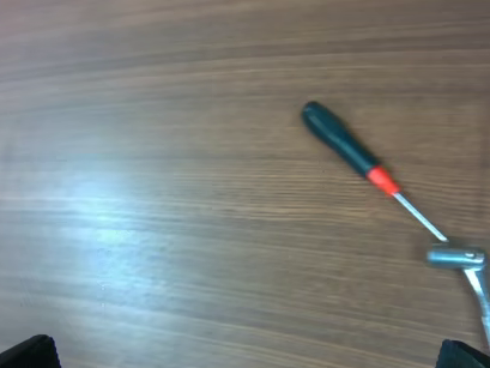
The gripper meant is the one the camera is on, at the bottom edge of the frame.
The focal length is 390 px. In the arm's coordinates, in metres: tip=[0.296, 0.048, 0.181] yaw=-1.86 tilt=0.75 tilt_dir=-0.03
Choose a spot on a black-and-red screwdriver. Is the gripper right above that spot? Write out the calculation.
Black-and-red screwdriver: pixel (324, 124)
Spot straight below the gripper: (312, 339)
Offset right in the picture ≈ 0.018 m
Offset up in the picture ≈ 0.158 m
Picture right, in the arm's axes = (cos(yaw), sin(yaw)) = (cos(-1.86), sin(-1.86)) = (-0.285, -0.958)
Picture up, in the arm's axes = (-sin(yaw), cos(yaw)) = (0.958, -0.285)
Move = offset right × picture right + offset up × picture up = 0.018 × (-0.285, -0.958) + 0.158 × (0.958, -0.285) = (0.146, -0.062) m
Goal = tip + move = (0.296, 0.048) + (0.146, -0.062) = (0.442, -0.014) m
Length of the move = √(0.146² + (-0.062)²) = 0.159 m
Lined up (within 0.02 m)? 0.159 ≥ 0.02, so no
